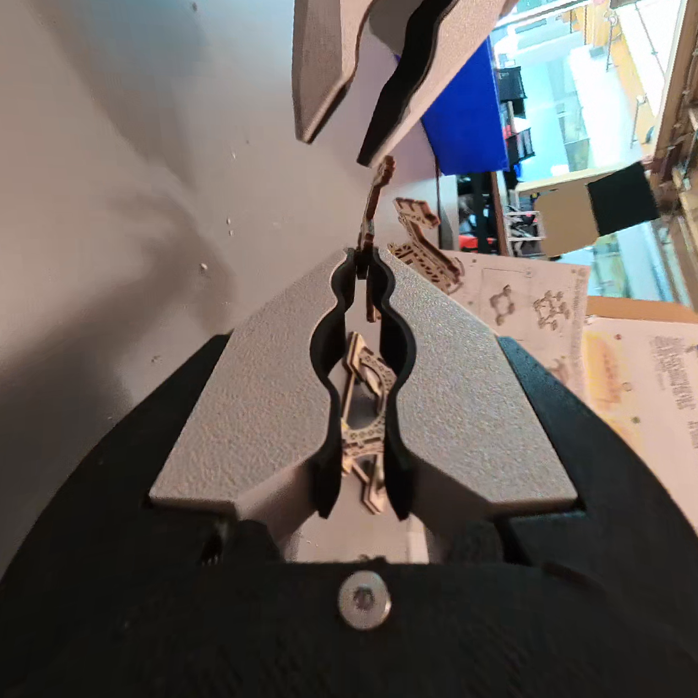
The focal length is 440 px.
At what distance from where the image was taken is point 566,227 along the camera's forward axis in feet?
6.173

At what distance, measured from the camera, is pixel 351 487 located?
269mm

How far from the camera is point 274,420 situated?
0.257 ft

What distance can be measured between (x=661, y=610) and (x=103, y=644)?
62mm

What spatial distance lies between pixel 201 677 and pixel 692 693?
4.8cm

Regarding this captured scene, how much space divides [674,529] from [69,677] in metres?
0.074

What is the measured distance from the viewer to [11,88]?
0.339ft

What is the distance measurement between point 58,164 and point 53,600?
105mm

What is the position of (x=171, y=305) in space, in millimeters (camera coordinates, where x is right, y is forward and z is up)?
(-59, 148, 16)

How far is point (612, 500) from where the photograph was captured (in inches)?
2.60

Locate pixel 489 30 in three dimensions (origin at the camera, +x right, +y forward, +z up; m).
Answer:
(0.047, 0.133, 0.107)

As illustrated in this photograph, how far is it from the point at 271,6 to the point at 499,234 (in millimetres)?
1834

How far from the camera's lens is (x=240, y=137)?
18.9 cm

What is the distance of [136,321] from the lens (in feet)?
0.443

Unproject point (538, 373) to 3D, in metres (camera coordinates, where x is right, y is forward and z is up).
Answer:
(0.037, 0.086, -0.004)

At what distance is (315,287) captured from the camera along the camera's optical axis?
0.109 m

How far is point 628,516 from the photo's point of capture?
2.53 inches
